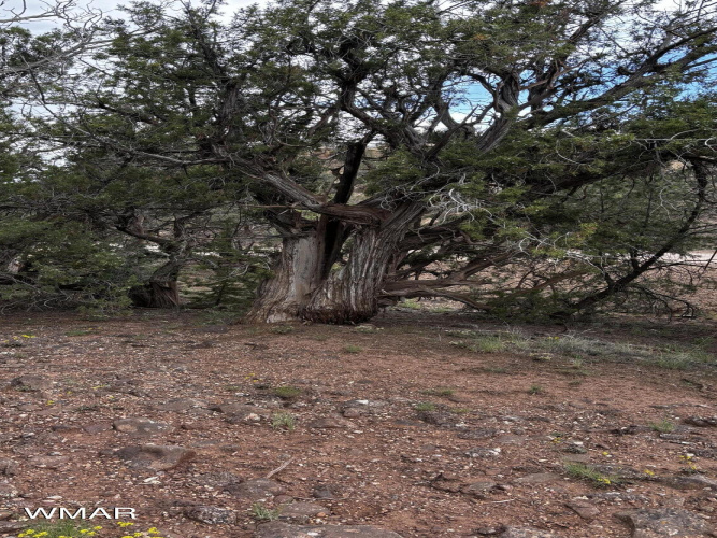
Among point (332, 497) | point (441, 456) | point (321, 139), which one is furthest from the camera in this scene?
point (321, 139)

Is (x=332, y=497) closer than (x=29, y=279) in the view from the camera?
Yes

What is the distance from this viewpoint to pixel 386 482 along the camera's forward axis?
3902 millimetres

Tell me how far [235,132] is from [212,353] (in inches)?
144

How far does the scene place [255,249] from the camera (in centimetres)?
1124

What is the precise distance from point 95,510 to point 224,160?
680 cm

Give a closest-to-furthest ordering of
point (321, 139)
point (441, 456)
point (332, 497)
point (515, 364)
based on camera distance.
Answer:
point (332, 497)
point (441, 456)
point (515, 364)
point (321, 139)

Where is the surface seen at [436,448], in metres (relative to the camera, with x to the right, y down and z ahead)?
(0.50, 1.14, 4.54)

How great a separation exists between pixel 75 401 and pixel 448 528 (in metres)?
3.29

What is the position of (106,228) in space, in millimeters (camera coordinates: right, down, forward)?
(-4049, -650, 11567)

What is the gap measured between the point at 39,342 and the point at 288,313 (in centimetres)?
330

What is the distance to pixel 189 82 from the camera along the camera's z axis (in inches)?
377

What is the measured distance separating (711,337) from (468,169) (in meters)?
4.31

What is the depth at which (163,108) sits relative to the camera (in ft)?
31.9

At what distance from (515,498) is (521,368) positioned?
365 cm

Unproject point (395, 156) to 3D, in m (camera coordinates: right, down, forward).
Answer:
(0.47, -1.45, 9.16)

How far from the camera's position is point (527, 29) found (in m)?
8.23

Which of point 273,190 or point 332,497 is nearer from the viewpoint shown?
point 332,497

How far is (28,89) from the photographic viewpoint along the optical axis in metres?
10.8

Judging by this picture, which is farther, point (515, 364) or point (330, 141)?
point (330, 141)

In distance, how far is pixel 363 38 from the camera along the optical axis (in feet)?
27.5

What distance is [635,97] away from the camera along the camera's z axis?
816 cm

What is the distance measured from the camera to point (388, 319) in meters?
11.9
